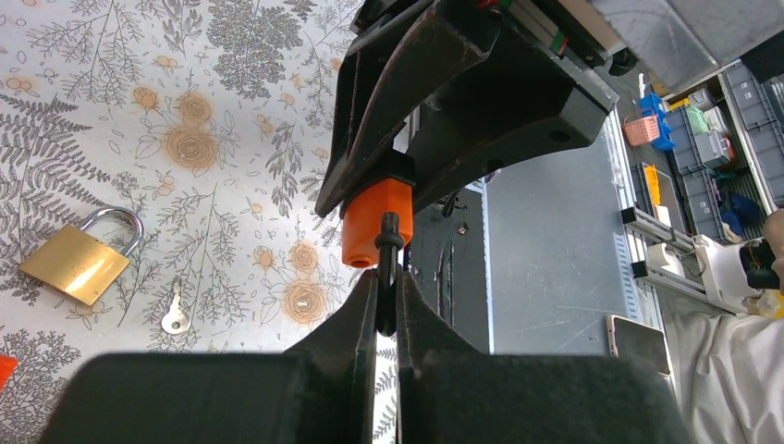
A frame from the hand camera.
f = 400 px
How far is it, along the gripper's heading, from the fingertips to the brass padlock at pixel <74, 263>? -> Roughly 7.1 cm.
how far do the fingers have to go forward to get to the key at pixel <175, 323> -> Roughly 5.7 cm.
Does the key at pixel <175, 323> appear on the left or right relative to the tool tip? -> Left.
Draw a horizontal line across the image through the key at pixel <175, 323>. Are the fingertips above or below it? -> Above.
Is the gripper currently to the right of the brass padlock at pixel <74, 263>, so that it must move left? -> Yes.
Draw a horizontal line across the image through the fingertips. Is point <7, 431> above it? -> No.
